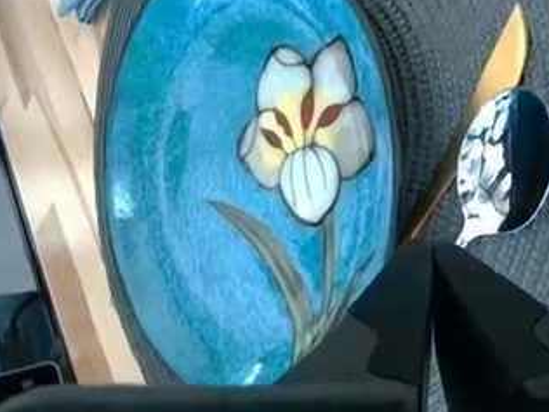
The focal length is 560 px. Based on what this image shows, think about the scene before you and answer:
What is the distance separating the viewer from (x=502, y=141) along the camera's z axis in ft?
0.514

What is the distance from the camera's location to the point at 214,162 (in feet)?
0.947

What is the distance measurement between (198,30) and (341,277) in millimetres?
143

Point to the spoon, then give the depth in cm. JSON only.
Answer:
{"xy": [502, 172], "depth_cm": 16.2}

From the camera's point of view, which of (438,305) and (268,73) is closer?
(438,305)

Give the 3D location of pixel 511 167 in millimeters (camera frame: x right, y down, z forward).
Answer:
(70, -11, 157)

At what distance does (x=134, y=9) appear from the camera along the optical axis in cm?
36.0

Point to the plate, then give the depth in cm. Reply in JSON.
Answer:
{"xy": [204, 132], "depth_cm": 29.3}

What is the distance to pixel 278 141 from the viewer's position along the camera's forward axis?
0.253 meters

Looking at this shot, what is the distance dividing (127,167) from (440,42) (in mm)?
194

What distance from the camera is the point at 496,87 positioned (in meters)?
0.180

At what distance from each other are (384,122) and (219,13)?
0.120 m

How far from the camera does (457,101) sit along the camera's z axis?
0.194 meters

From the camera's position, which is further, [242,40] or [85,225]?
[85,225]

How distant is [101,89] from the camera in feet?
1.300

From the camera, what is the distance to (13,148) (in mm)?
526

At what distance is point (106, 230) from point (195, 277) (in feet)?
0.224

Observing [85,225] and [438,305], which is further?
[85,225]

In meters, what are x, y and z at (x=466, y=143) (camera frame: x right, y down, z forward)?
(0.062, -0.020, 0.173)
